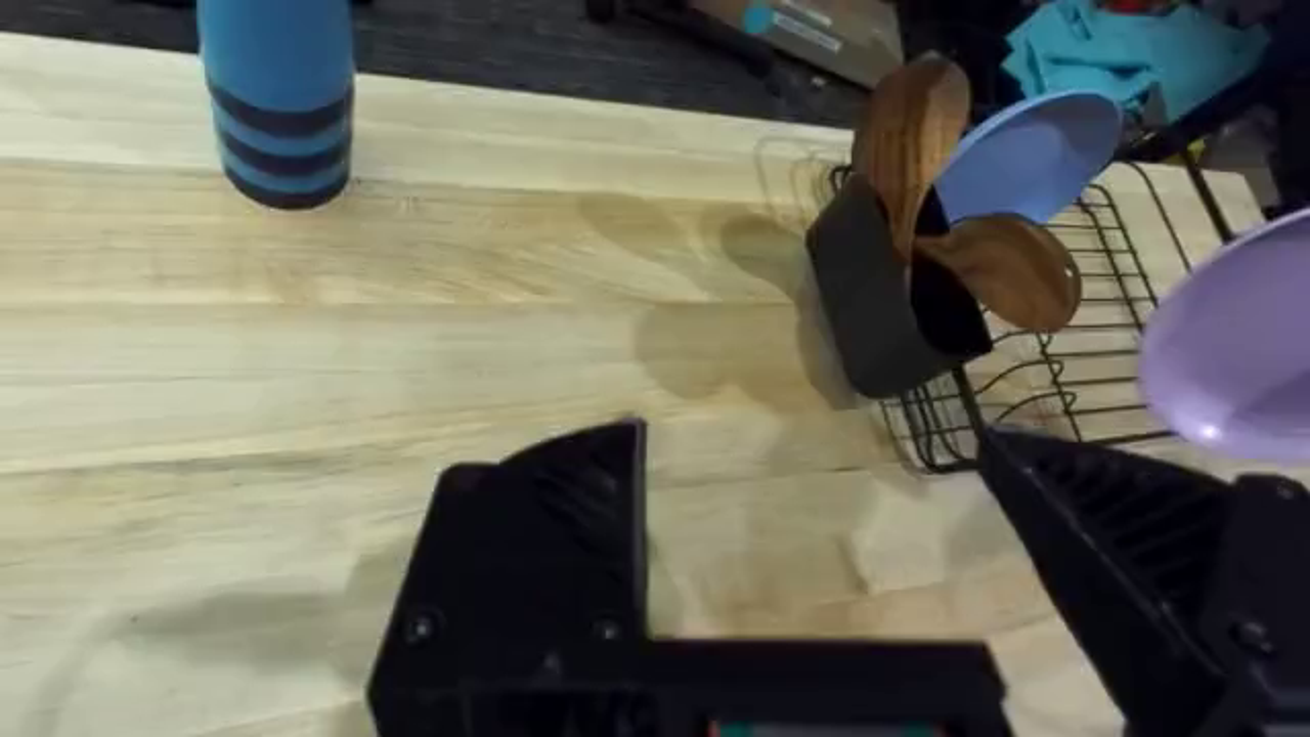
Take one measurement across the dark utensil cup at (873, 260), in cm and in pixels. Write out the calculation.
Real size ≈ 14.4 cm
Edges: (840, 191), (930, 377)
Apparent size = sqrt((930 - 840)^2 + (377 - 191)^2) = 207 px
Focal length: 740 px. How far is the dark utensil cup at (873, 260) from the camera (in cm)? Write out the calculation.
Distance = focal length * real size / apparent size = 740 * 14.4 / 207 = 51.5 cm
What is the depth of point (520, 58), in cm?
174.2
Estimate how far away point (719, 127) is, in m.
0.64
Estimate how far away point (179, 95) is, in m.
0.47
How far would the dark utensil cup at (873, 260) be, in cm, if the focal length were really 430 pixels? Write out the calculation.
Distance = focal length * real size / apparent size = 430 * 14.4 / 207 = 29.9 cm
